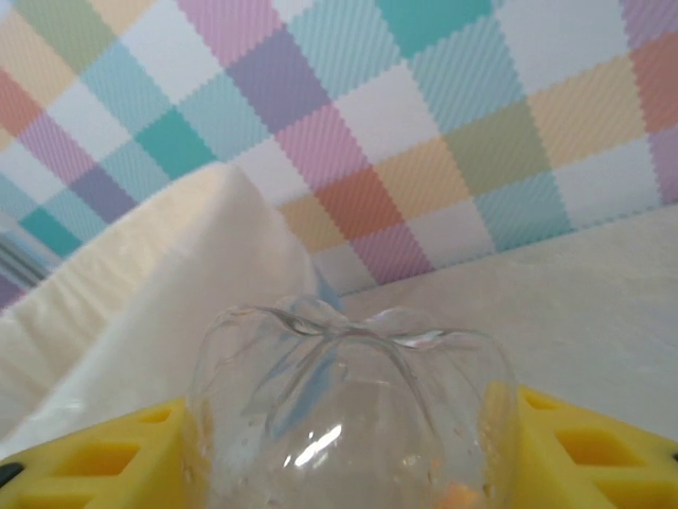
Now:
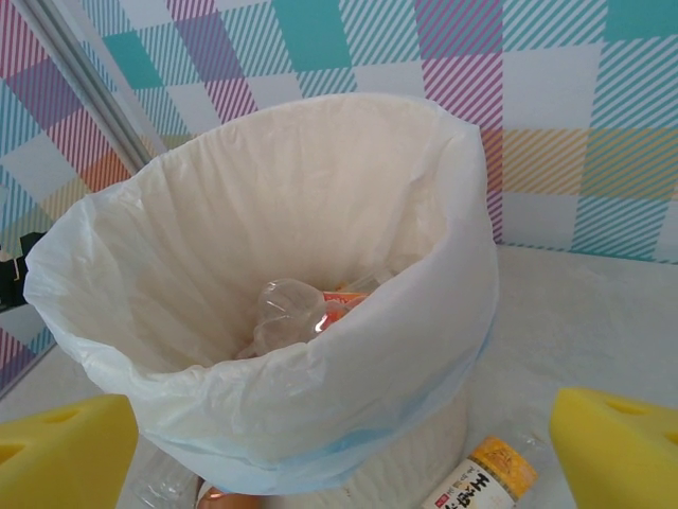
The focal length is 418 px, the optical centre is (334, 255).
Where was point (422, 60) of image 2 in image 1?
[273, 135]
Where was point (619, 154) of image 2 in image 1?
[480, 145]
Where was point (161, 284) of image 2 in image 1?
hidden
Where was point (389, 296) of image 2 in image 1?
[94, 358]
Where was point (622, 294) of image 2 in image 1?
[554, 273]
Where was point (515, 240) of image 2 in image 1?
[445, 260]
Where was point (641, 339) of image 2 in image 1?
[584, 312]
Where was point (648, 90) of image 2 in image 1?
[467, 82]
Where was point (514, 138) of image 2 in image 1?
[385, 168]
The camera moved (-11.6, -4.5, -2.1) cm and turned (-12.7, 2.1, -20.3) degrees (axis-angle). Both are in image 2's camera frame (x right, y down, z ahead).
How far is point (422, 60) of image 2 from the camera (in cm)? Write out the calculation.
Match in image 1: (273, 135)
Lens distortion: small
Corrected for the turn = (273, 135) rotated by (12.7, -2.1, 20.3) degrees = (318, 8)
Disparity in x = 318 - 422 = -104 px
Pixels from centre = 318 - 334 = -16 px
Depth = (focal length × move right - pixels from centre × move ahead) / disparity = (418 × (-11.6) - (-16) × (-2.1)) / (-104) = (-4848.8 - 33.6) / (-104) = -4882.4 / (-104) = 46.9 cm
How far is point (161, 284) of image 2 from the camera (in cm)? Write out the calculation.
Match in image 1: hidden, so can't triangulate
Depth ≈ 33.5 cm
